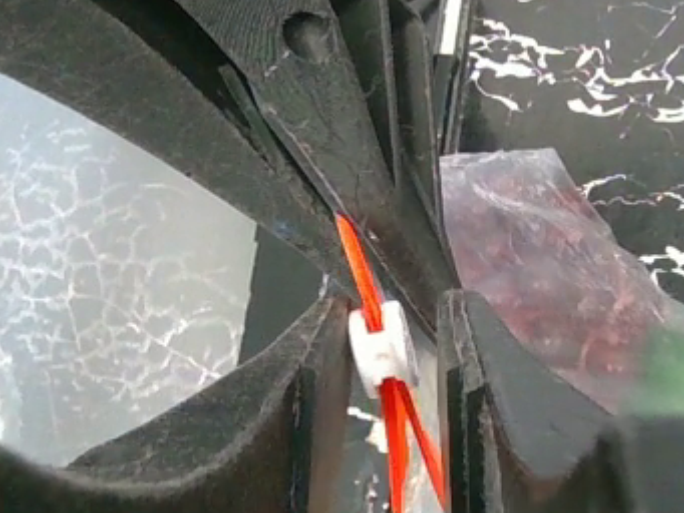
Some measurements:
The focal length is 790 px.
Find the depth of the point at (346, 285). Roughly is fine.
161 mm

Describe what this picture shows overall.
Dark gripper parts reach in from the top and bottom of the view, with a small white piece threaded on orange-red cord near the middle. A clear plastic bag with reddish contents lies on the right, on a black surface with white marble-like veins. A pale grey area with whitish crackle lines is on the left.

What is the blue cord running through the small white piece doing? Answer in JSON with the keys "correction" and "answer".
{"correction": "The cord is orange-red, not blue.", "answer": "It passes through the white piece, with two strands coming out below it."}

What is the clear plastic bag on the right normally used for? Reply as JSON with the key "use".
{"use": "holding and protecting small items"}

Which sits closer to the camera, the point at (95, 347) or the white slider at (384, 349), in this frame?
the white slider at (384, 349)

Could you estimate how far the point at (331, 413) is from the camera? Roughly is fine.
113 mm

